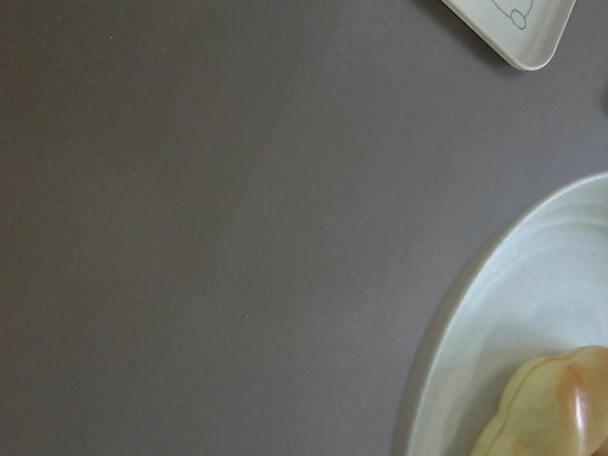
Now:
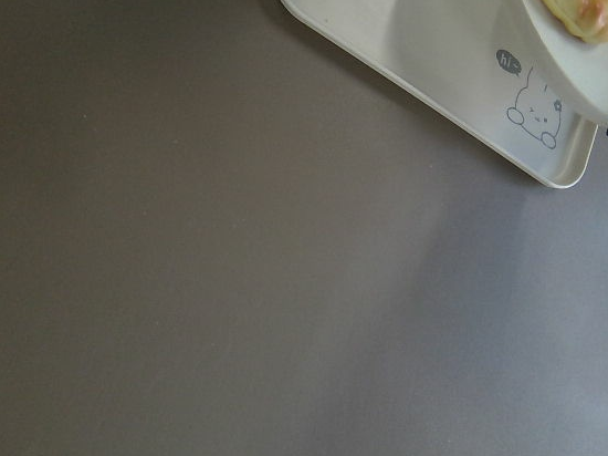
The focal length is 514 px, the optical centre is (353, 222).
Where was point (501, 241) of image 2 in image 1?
[460, 118]
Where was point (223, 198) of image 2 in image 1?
[154, 18]
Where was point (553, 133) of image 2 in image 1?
[523, 12]
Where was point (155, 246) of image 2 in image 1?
[72, 58]
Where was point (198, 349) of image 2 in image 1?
[119, 179]
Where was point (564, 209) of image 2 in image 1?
[529, 96]
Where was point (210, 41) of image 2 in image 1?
out of view
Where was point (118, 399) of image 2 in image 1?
[26, 219]
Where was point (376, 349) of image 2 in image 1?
[318, 209]
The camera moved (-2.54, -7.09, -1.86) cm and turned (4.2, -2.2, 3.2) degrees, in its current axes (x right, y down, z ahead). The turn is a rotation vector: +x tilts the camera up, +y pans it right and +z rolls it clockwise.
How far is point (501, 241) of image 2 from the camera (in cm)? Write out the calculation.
Match in image 1: (460, 118)
Lens distortion: small
Corrected for the turn = (460, 118) rotated by (-4.2, 2.2, -3.2) degrees = (474, 150)
Shift in y = 150 - 241 = -91 px
Pixels from centre = 150 - 222 = -72 px
Depth = (focal length · move down - pixels from centre · move ahead) / shift = (514 · (-7.09) - (-72) · (-1.86)) / (-91) = (-3644.26 - 133.92) / (-91) = -3778.18 / (-91) = 41.5 cm
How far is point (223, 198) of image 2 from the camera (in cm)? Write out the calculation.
Match in image 1: (154, 18)
Lens distortion: small
Corrected for the turn = (154, 18) rotated by (-4.2, 2.2, -3.2) degrees = (171, 73)
Shift in y = 73 - 198 = -125 px
Pixels from centre = 73 - 222 = -149 px
Depth = (focal length · move down - pixels from centre · move ahead) / shift = (514 · (-7.09) - (-149) · (-1.86)) / (-125) = (-3644.26 - 277.14) / (-125) = -3921.4 / (-125) = 31.4 cm
